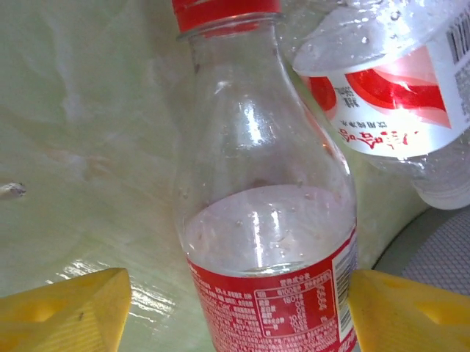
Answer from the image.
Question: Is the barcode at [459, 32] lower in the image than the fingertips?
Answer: No.

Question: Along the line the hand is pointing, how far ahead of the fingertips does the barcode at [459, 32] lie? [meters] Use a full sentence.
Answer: Only counting the approach direction, the barcode at [459, 32] is forward of the fingertip plane by 0.032 m.

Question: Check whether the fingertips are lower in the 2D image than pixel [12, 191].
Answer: Yes.

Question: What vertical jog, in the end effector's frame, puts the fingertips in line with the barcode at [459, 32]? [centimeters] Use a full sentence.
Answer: The TCP, moving up or down in gripper coordinates to center on the barcode at [459, 32], needs to go 6.8 cm up.

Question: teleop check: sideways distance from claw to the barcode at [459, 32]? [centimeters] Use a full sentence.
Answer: The lateral offset of the barcode at [459, 32] from the gripper fingertips is 6.8 cm right.

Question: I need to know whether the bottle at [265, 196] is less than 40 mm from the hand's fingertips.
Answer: yes

